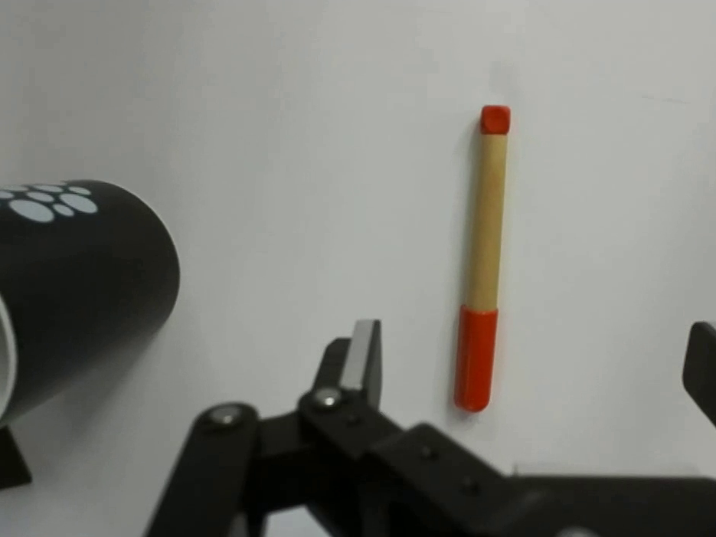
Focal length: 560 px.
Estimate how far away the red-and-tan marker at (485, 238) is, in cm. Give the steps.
True size ≈ 13.8 cm
Endpoints: (469, 411), (498, 105)
Size in the image = sqrt((498 - 469)^2 + (411 - 105)^2) = 307 px
Depth = focal length * true size / size in the image = 560 * 13.8 / 307 = 25.2 cm
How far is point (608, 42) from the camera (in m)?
0.236
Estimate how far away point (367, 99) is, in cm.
25.2
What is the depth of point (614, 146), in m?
0.245
